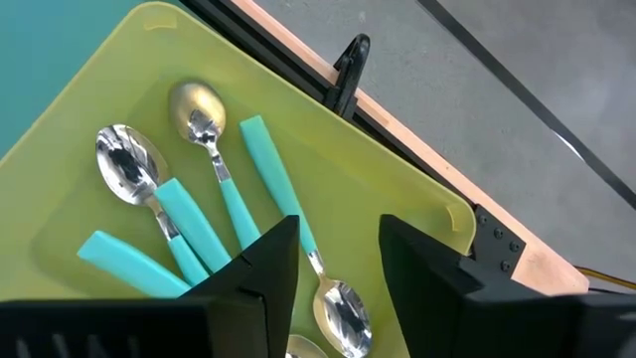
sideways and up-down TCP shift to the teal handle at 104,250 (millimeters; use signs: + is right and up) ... [-139, -53]
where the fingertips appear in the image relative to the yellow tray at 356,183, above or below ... below
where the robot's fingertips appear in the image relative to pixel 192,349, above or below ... above
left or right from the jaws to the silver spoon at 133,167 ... left
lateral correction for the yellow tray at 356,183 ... right
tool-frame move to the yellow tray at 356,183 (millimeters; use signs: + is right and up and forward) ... [21, -38, 146]
